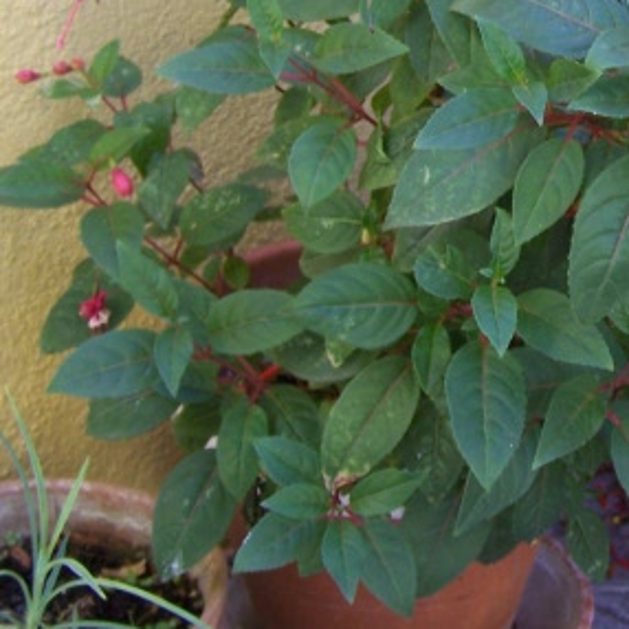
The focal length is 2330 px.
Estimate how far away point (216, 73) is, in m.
1.288
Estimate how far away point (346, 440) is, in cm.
128.0
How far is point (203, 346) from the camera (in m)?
1.341
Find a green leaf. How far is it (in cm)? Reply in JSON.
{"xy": [546, 12], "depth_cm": 122.1}
